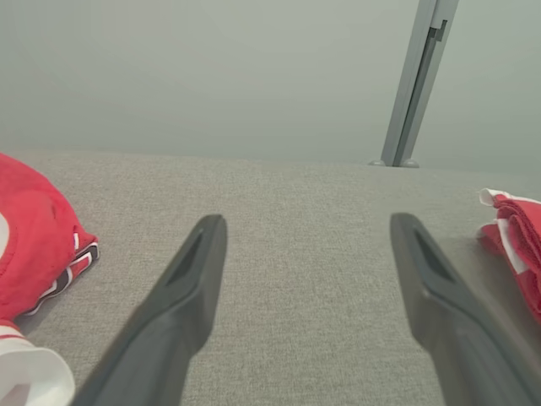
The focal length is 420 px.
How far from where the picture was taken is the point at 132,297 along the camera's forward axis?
0.869 feet

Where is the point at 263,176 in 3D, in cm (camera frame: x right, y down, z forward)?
(-0.6, -2.5, 41.7)

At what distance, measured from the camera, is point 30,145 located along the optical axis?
724 millimetres

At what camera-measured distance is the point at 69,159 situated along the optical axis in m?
0.427

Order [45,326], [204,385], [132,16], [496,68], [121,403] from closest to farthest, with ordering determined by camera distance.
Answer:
[121,403]
[204,385]
[45,326]
[132,16]
[496,68]

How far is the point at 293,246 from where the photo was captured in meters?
0.315

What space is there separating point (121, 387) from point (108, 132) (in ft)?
2.339

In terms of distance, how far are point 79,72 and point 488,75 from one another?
69.8 cm

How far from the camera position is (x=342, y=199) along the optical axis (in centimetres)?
38.3

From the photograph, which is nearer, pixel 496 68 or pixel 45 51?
pixel 45 51

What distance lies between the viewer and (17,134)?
0.710 meters

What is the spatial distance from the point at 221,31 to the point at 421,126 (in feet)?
1.335

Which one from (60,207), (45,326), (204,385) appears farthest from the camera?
(60,207)

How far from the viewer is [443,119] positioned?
2.503 feet

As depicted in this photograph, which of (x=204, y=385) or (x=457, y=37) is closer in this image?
(x=204, y=385)

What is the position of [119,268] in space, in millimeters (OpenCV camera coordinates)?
(-97, 42, 285)

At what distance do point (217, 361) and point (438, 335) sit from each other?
177 mm

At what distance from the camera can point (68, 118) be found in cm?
70.2

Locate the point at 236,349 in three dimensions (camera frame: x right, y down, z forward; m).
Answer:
(-0.018, 0.080, 0.237)

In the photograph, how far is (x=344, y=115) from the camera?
28.75 inches

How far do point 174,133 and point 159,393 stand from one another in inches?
27.19

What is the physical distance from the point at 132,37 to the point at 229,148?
23.6 centimetres

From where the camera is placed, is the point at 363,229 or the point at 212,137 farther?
the point at 212,137
